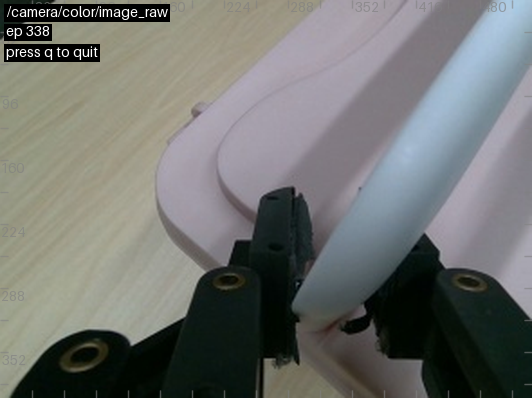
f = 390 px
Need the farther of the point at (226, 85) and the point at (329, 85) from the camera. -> point at (226, 85)
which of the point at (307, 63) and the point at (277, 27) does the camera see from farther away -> point at (277, 27)
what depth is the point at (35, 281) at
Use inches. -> 11.1
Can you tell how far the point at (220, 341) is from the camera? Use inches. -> 2.2
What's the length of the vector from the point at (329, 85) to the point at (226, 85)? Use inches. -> 7.8
